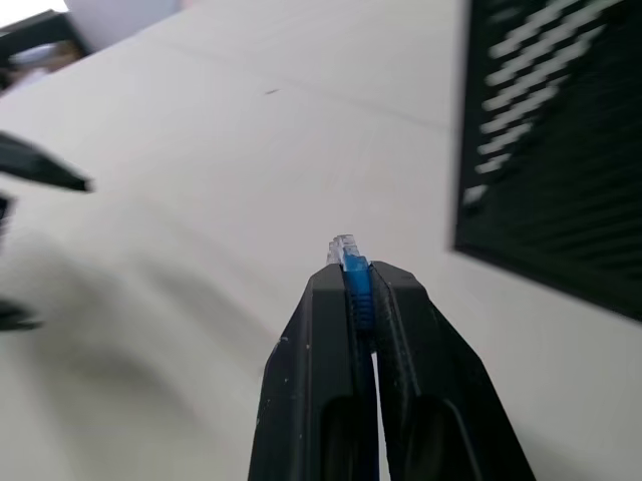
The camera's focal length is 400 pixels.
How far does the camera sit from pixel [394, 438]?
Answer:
Approximately 6.6cm
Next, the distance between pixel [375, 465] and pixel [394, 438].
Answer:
Approximately 0.8cm
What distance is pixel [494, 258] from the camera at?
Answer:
Approximately 21.7cm
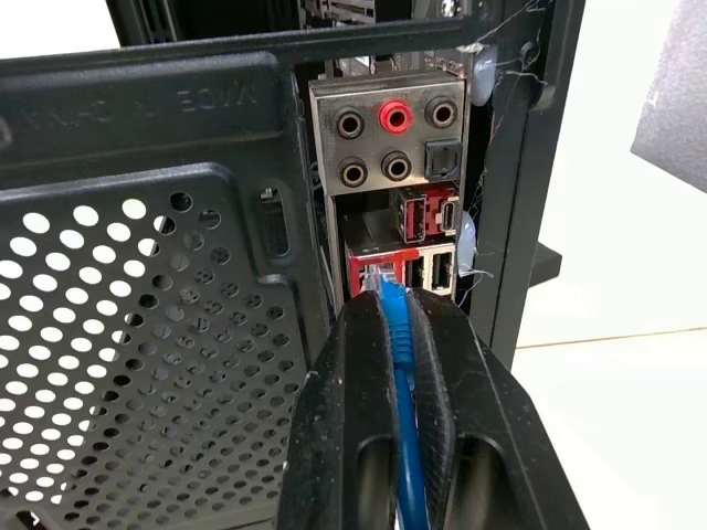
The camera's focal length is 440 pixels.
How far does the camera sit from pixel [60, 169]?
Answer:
Approximately 10.1cm
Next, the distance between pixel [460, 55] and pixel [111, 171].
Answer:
Approximately 9.1cm
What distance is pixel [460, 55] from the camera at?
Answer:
Approximately 11.1cm
